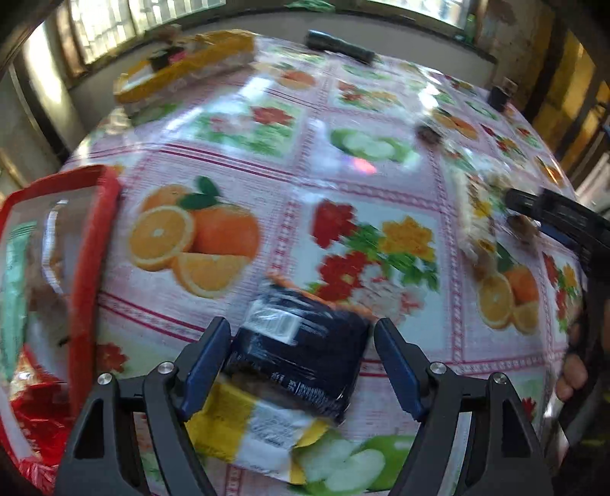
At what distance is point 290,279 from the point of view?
0.426 feet

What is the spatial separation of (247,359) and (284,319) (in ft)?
0.082

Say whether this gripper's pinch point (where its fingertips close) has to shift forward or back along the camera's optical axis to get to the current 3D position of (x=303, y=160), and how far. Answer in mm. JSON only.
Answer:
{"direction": "forward", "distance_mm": 40}

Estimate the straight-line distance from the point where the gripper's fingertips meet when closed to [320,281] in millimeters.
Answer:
24

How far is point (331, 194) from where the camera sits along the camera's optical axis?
0.158m

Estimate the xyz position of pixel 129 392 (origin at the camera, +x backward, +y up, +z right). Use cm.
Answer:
(-5.6, -4.7, -6.1)

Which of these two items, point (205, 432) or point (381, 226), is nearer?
point (205, 432)

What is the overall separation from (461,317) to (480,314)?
1.9cm

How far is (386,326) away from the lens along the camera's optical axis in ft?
0.331

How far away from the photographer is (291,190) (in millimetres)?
156

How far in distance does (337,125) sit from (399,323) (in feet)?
0.595

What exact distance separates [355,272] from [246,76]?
251 millimetres

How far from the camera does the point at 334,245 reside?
0.463 feet

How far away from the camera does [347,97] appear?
0.752 feet

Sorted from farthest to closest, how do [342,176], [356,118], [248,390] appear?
[356,118] > [342,176] > [248,390]

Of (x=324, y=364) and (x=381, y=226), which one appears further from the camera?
(x=381, y=226)

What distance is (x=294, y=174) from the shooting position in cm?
16.3

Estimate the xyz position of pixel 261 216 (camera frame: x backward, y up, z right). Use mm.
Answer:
(-144, 26, -25)

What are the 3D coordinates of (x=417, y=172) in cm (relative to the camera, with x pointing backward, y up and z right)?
(-17.4, 7.3, 9.8)

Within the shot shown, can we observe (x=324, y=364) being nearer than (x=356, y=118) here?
Yes

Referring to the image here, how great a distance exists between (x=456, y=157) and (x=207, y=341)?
0.867 ft

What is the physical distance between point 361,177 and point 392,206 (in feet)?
0.109

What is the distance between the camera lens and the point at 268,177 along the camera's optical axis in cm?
15.7

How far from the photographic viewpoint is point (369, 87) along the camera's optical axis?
0.253 meters

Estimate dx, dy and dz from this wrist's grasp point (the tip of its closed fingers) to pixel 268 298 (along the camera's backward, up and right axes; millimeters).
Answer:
(19, 16, -16)

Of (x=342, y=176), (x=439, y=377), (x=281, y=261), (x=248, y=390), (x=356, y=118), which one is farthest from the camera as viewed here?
(x=356, y=118)

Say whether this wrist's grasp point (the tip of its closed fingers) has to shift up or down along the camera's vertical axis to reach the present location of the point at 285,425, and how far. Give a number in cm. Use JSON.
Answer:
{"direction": "down", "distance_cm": 4.1}
